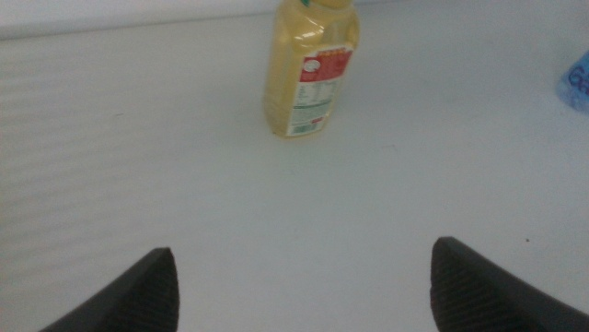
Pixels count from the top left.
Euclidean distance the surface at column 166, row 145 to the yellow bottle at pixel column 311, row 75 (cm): 16.4
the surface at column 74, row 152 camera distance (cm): 38.7
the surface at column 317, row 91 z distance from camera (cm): 35.2
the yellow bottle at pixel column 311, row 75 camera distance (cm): 33.3
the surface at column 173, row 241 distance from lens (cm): 35.7
